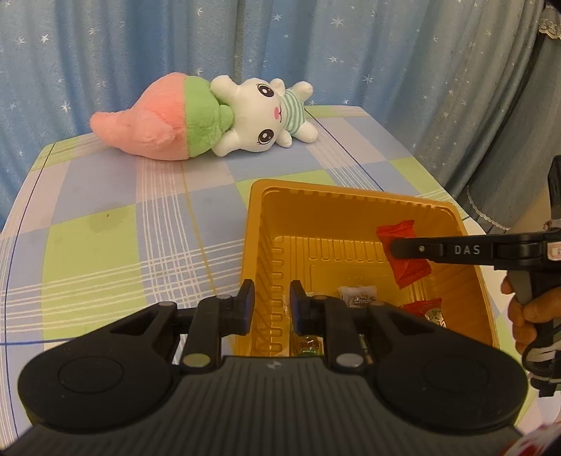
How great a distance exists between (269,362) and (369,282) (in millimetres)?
260

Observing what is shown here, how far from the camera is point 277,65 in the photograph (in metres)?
0.580

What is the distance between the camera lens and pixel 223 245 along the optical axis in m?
0.307

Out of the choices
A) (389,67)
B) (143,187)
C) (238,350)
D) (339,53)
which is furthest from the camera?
(389,67)

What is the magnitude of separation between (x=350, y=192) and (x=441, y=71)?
707 millimetres

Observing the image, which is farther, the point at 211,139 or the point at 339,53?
the point at 339,53

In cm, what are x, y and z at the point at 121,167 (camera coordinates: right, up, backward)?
(-25.5, 9.2, -37.6)

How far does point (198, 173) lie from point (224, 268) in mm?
170

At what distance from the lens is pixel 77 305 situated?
0.743 feet

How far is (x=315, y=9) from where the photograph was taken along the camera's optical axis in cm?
45.0

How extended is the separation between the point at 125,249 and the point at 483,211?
1.432 m

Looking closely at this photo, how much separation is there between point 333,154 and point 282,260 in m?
0.246

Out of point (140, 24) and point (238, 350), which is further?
point (140, 24)

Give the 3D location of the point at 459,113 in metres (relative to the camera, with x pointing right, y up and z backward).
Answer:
(0.845, 0.496, -0.892)

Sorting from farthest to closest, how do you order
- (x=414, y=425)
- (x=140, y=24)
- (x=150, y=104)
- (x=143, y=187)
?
(x=140, y=24)
(x=143, y=187)
(x=150, y=104)
(x=414, y=425)

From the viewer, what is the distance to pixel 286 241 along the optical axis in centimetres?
31.3

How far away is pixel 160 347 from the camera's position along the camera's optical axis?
7.0 centimetres

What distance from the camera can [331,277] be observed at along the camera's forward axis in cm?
29.1

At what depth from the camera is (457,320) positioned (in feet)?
0.790

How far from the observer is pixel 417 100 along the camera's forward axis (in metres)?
0.710

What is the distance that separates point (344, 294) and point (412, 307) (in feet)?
0.293

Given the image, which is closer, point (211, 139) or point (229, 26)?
point (211, 139)

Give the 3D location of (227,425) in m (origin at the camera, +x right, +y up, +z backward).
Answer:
(-0.009, -0.040, -0.039)
